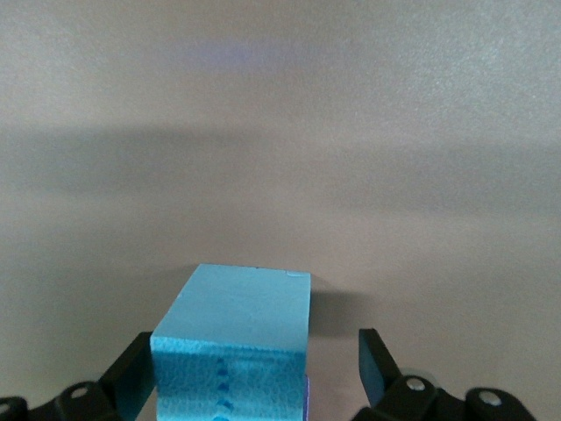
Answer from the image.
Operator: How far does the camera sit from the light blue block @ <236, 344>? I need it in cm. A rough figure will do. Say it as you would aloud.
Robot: Twelve centimetres
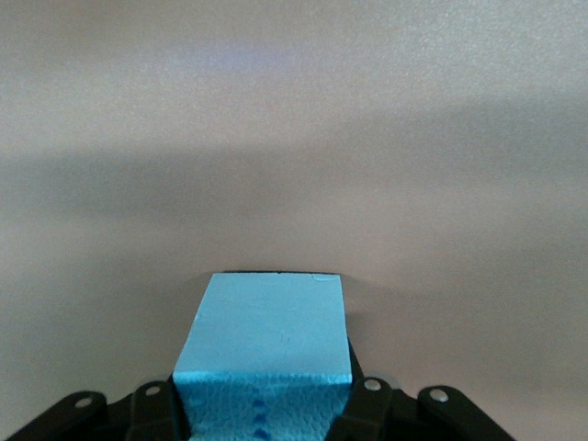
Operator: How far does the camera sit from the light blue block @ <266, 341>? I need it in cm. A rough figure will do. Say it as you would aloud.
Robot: Twelve centimetres
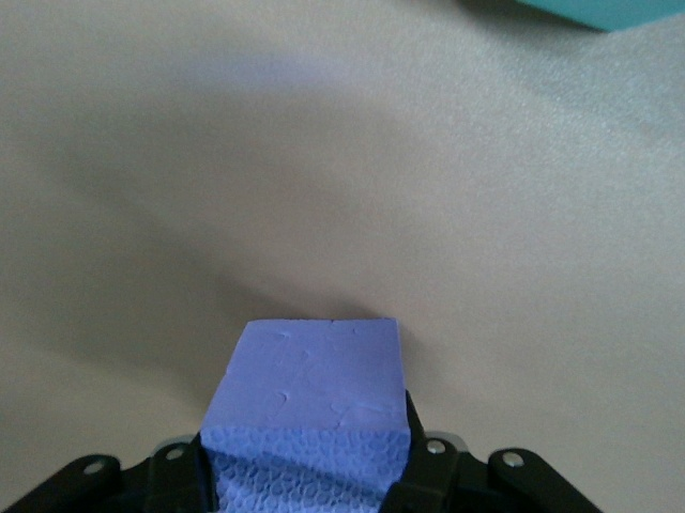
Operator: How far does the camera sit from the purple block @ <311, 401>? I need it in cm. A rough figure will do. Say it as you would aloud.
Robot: Eleven centimetres
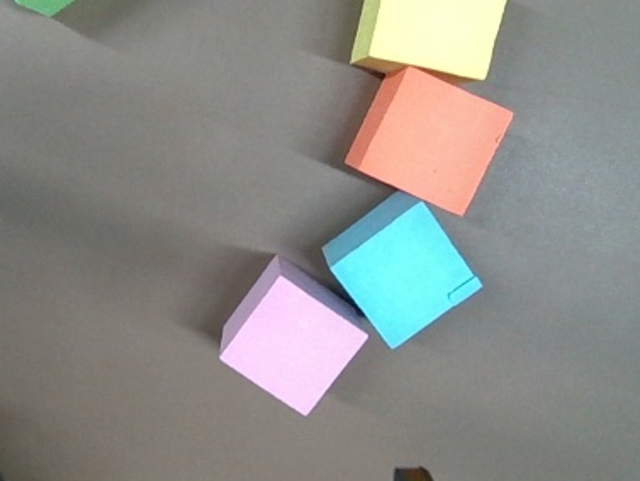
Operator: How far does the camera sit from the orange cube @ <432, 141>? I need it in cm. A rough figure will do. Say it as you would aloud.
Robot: Thirty-five centimetres
